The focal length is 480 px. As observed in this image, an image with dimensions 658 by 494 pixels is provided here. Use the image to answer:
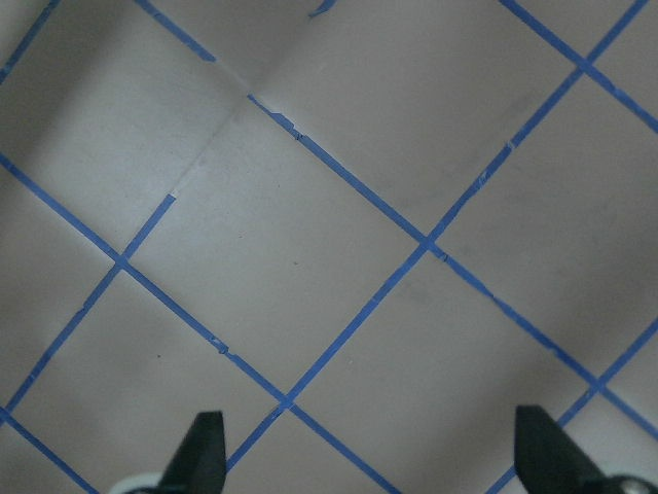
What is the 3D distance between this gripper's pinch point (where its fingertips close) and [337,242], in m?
0.368

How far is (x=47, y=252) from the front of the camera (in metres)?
0.556

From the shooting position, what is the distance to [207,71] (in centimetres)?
52.1

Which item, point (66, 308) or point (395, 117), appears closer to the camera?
point (395, 117)

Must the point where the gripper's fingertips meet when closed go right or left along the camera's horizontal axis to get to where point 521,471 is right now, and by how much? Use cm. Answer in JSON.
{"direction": "right", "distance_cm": 4.4}

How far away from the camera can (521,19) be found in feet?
1.591

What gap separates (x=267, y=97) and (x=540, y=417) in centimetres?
45.4

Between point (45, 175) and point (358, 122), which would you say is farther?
point (45, 175)

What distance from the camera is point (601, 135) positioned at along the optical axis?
1.598 feet

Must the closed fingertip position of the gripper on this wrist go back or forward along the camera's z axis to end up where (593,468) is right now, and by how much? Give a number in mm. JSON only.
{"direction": "back", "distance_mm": 48}

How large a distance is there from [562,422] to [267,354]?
0.331m

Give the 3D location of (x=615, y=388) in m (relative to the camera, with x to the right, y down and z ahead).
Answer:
(0.303, 0.151, 0.508)

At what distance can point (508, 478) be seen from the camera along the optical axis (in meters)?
0.528

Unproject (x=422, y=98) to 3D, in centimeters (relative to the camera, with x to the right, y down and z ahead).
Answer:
(9.5, -15.6, 50.1)

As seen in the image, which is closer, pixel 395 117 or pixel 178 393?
pixel 395 117

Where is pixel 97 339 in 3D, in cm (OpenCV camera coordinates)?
(-27.4, 10.8, 56.0)

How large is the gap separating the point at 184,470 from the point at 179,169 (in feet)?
1.518

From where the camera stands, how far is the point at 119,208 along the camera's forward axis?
0.544 m

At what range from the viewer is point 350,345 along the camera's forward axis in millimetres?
532

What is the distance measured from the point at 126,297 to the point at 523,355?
0.448m

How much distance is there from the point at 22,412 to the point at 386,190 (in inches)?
20.10

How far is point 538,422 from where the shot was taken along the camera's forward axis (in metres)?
0.132

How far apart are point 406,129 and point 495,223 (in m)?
0.137

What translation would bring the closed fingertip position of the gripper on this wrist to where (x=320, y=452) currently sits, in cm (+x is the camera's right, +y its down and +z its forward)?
(-2.4, 17.7, 38.6)

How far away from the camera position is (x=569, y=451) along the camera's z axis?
116mm
